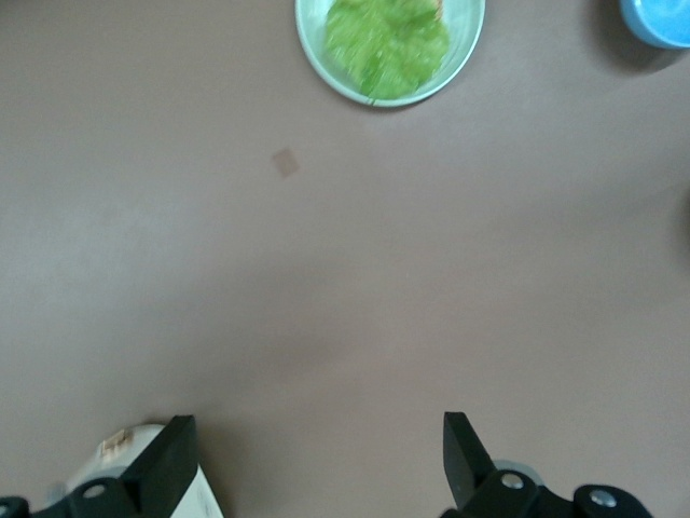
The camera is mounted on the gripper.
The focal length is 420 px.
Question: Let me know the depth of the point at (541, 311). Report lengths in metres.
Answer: 0.527m.

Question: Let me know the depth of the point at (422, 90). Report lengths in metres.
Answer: 0.458m.

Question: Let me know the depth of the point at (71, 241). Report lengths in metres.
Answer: 0.514m.

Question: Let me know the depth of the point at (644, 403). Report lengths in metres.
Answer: 0.551m.

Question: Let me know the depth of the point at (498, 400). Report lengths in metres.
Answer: 0.552m.

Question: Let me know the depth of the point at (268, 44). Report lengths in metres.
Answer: 0.468m.

